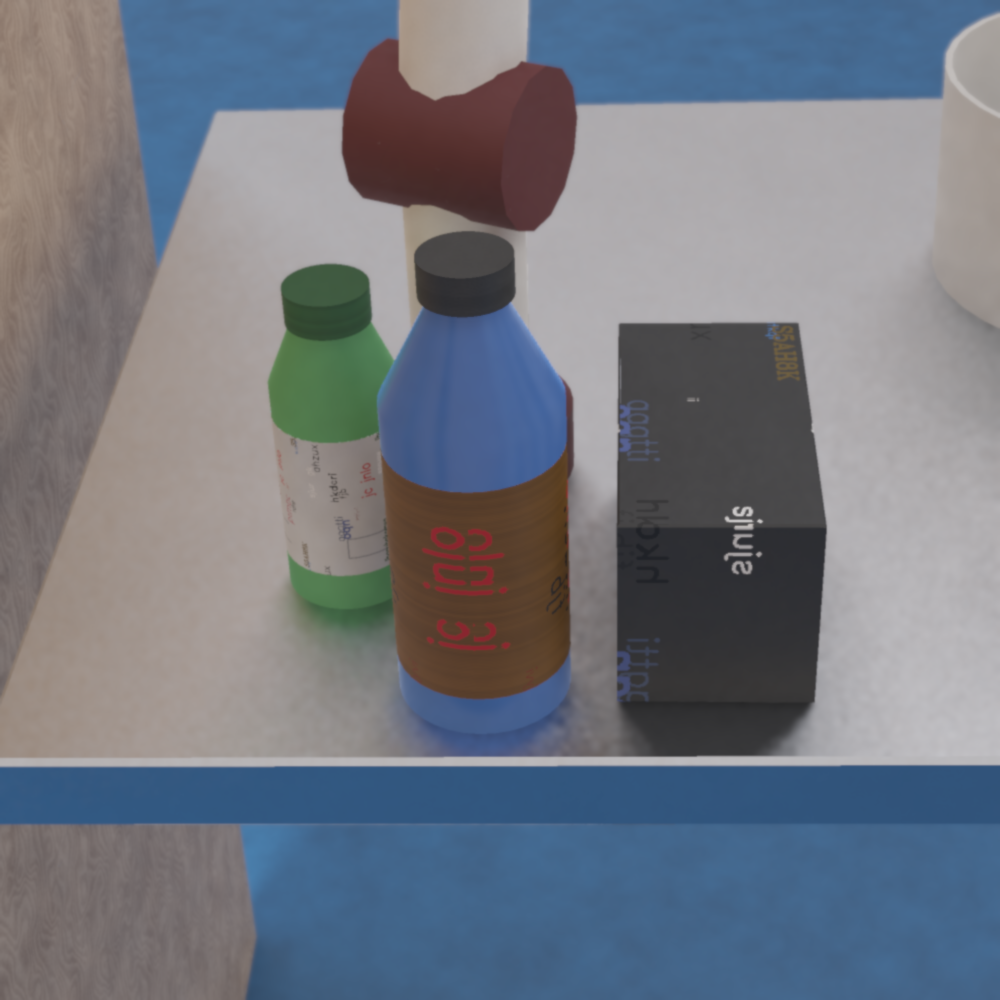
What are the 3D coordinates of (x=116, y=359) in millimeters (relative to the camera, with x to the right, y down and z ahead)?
(-202, -74, 1061)

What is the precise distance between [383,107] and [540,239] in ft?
0.877

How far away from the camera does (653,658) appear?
2.189 ft

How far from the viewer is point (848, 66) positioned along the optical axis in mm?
2751

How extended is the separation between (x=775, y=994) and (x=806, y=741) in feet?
2.645

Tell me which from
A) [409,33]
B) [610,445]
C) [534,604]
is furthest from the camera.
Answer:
[610,445]

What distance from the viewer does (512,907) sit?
1.491 m

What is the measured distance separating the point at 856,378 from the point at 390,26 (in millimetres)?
2201

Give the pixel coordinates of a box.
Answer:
[717,515]

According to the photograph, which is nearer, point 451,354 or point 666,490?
point 451,354

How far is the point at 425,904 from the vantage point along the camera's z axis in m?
1.497

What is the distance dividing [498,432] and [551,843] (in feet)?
3.225

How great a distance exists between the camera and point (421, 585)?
641 millimetres

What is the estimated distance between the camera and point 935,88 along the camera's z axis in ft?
8.797

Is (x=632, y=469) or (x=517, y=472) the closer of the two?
(x=517, y=472)

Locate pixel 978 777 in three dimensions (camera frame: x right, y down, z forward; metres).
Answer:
(0.155, 0.090, 0.654)

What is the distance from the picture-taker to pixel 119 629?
0.721m

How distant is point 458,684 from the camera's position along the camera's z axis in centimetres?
65.7
